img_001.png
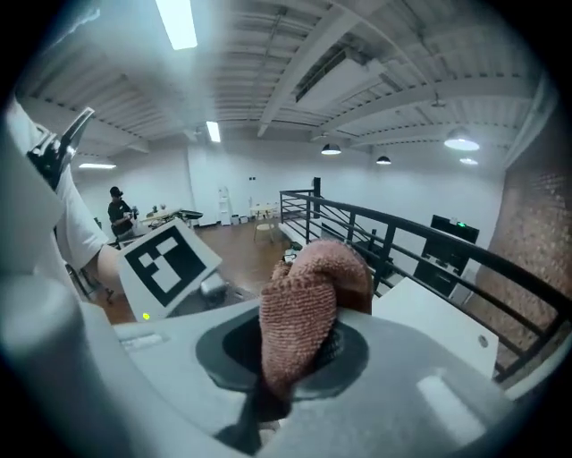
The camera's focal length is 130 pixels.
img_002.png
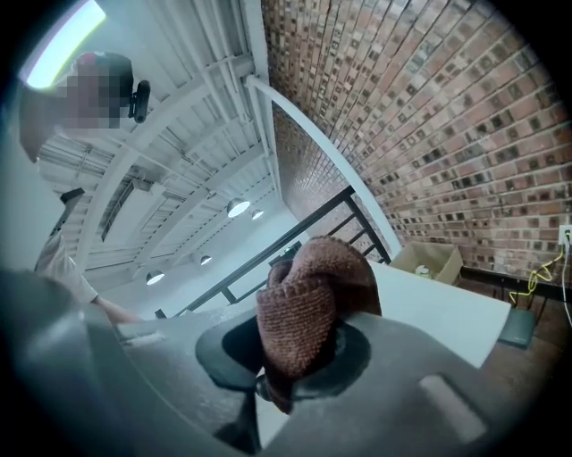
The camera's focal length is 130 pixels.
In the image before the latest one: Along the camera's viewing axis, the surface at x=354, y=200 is 5.73 metres out.
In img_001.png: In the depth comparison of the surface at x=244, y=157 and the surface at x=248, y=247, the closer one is the surface at x=248, y=247.
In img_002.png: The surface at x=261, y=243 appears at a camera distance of 5.59 metres.
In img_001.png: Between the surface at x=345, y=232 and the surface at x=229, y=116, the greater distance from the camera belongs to the surface at x=345, y=232.
